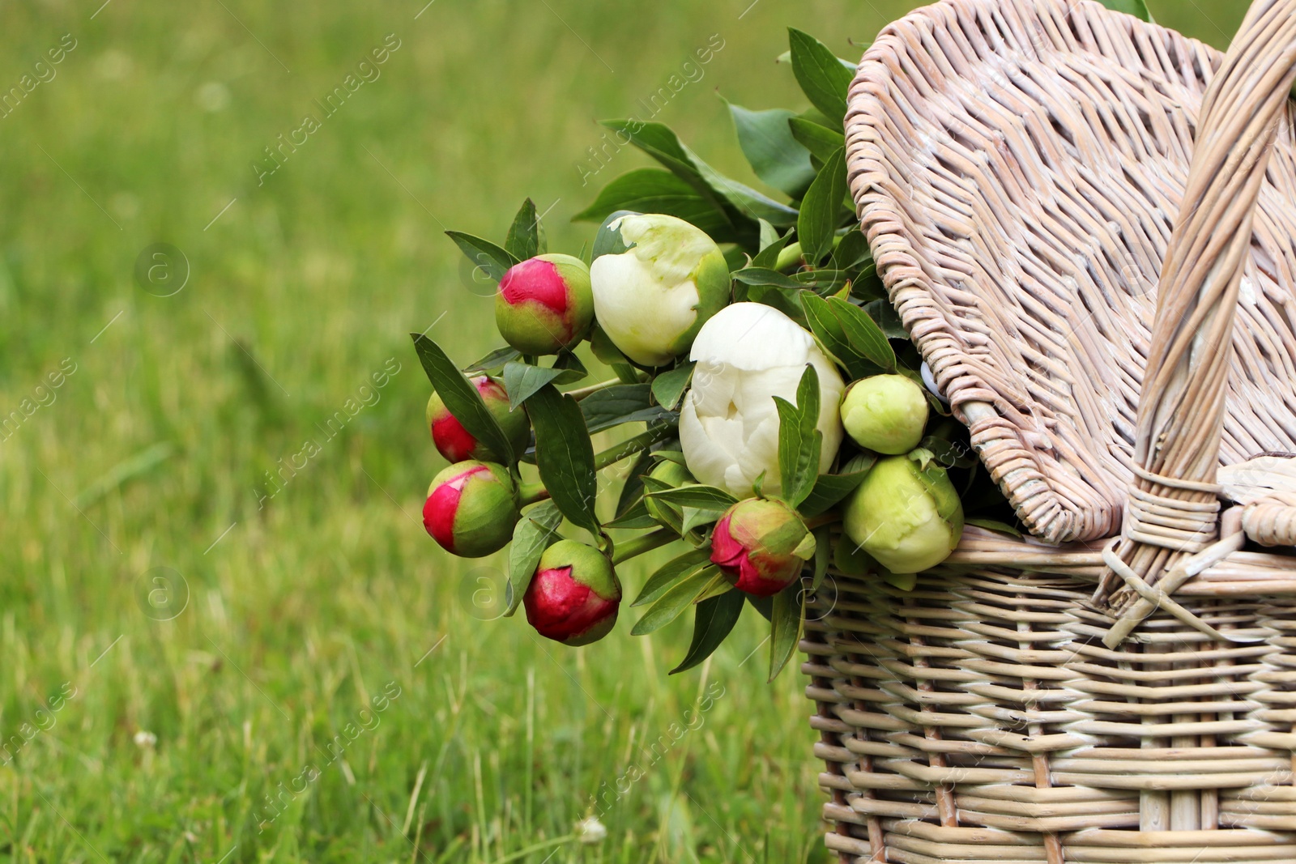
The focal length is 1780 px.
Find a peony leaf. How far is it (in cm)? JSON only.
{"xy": [658, 201], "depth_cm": 82.5}
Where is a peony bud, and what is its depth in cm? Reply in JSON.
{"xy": [748, 394], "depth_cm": 63.3}
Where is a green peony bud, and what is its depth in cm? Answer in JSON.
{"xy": [905, 516], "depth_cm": 61.8}
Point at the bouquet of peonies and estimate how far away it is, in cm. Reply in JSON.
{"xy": [709, 397], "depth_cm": 63.6}
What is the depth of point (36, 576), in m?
1.187
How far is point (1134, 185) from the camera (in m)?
0.755
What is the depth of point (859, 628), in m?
0.679
